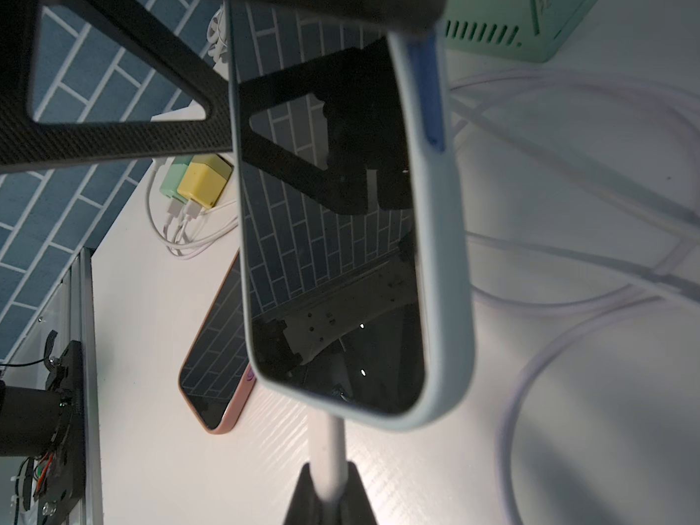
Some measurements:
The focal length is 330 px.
Prompt: Estimate the distance from the camera to the table @ [200, 491]. Answer in a sentence.
Response: The camera sees the table @ [200, 491] at a depth of 0.202 m.

Prompt: Does the spot at pixel [524, 171] fall at a range of less than 0.1 m from the camera? Yes or no?
Response: no

Prompt: Find the real distance, not the image one, between the spot at pixel [524, 171] and the table @ [200, 491]. Answer in a sentence.
Response: Measured in 3D, the distance from the spot at pixel [524, 171] to the table @ [200, 491] is 0.257 m.

